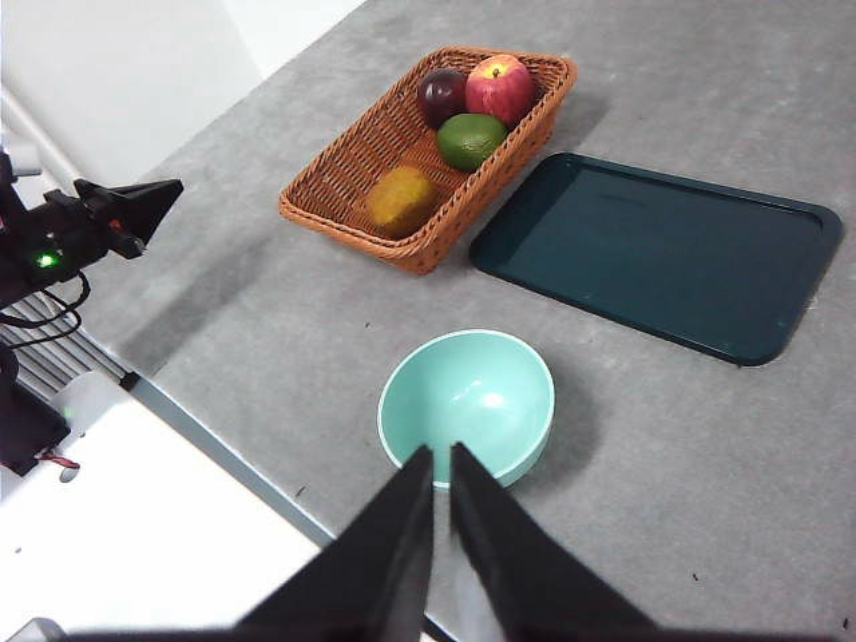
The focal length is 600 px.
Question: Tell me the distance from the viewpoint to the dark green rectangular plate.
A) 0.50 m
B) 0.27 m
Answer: A

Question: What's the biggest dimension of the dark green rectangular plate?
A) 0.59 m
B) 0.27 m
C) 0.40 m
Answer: B

